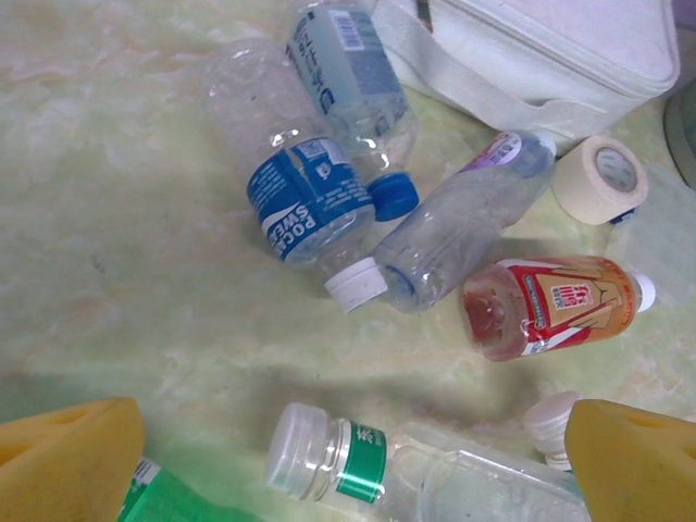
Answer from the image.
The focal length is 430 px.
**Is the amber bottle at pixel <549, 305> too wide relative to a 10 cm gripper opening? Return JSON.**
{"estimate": false}

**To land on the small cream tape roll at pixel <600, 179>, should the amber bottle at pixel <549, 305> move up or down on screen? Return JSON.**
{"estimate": "up"}

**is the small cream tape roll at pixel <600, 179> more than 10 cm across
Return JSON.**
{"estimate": false}

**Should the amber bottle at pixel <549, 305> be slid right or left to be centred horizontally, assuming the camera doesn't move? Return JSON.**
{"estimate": "left"}

